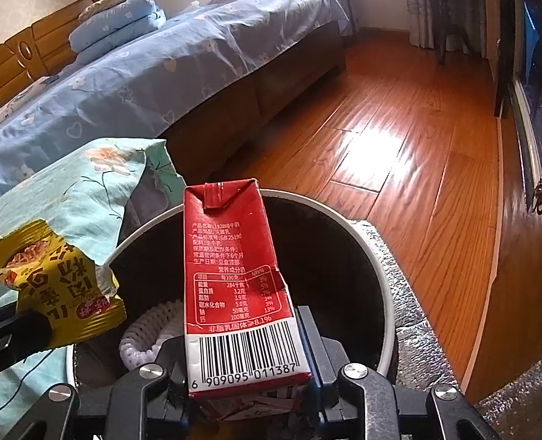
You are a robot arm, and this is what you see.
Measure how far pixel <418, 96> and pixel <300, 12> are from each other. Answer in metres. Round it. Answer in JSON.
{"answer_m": 0.63}

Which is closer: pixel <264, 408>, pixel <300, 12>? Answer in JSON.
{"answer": "pixel <264, 408>"}

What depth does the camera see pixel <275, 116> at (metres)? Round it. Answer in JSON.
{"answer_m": 1.28}

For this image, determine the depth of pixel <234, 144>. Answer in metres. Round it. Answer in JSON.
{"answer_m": 1.03}

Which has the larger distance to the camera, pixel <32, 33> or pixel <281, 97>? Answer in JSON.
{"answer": "pixel <32, 33>"}

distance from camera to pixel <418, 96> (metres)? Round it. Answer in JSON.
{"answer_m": 1.21}

